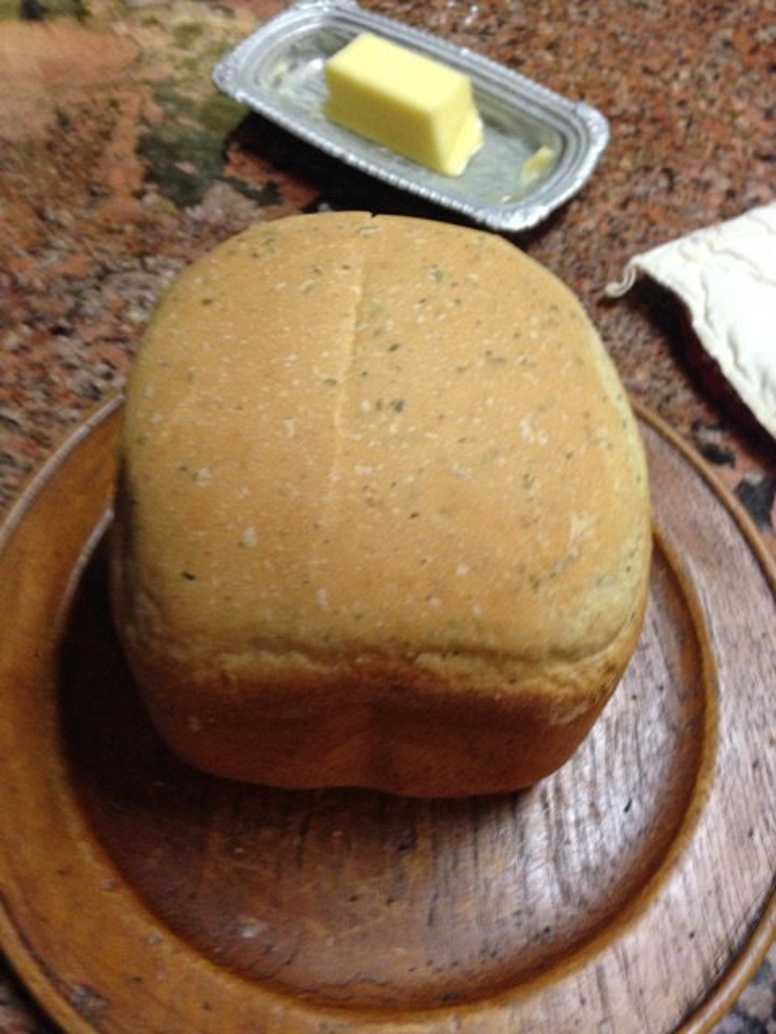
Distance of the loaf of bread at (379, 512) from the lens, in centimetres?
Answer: 34.3 cm.
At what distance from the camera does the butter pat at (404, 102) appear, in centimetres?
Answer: 55.6 cm.
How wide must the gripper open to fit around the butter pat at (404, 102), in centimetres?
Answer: 4.0 cm.
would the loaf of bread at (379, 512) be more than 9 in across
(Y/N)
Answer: N.
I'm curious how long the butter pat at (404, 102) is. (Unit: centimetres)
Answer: 7.0 cm.
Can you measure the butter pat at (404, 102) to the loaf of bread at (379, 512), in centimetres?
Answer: 27.0 cm.
